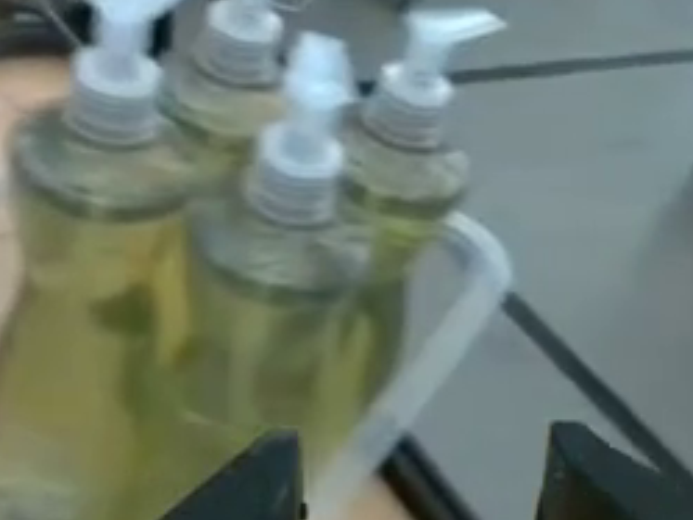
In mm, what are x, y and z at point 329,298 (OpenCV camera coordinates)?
(-6, 13, 287)

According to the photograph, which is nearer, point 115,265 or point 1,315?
point 115,265

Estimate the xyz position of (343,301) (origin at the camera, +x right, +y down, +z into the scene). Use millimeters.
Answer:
(-1, 14, 293)

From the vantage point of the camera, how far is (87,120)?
27.8cm

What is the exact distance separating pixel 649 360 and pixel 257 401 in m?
1.845

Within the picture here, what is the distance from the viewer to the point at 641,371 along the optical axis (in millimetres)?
1976

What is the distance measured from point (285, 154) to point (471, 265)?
14.3 cm

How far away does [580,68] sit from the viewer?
3.118 m

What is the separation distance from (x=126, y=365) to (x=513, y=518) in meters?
1.360

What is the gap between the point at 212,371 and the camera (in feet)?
1.006

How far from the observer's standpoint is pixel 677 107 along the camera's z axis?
3087 mm

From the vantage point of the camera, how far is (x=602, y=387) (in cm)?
189.8

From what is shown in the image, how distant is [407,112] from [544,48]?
2938mm

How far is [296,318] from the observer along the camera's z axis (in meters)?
0.287

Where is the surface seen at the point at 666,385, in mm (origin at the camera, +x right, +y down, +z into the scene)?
(696, 275, 1958)

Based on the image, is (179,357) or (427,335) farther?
(427,335)

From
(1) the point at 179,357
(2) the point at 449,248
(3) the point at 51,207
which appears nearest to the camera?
(3) the point at 51,207

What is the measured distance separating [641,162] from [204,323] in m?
2.609

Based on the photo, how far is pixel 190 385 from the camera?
0.315m

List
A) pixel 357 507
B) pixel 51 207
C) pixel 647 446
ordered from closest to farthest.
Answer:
pixel 51 207 → pixel 357 507 → pixel 647 446

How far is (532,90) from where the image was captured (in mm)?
2891

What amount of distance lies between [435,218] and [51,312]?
14.2cm
